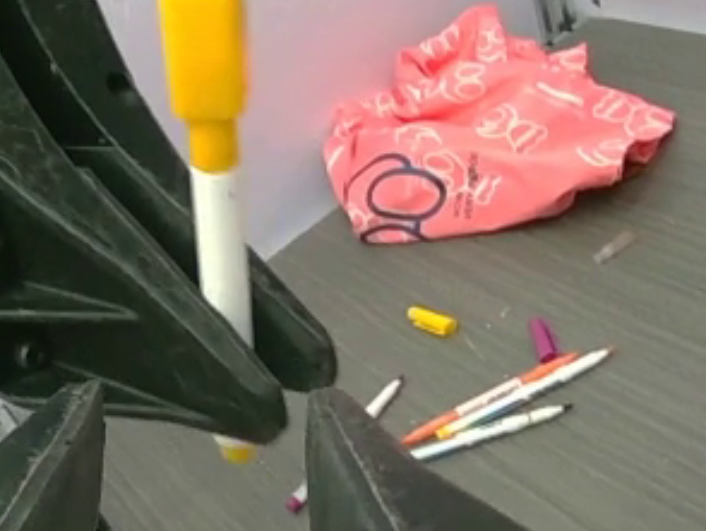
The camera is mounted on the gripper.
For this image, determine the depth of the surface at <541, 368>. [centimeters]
approximately 68.0 cm

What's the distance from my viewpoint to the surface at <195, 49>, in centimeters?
approximately 15.3 cm

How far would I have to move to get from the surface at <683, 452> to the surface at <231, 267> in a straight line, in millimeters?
approximately 488 mm

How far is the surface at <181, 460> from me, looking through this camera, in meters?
approximately 0.732 m

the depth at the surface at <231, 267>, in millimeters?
approximately 181 mm

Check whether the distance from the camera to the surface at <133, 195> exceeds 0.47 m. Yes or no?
no

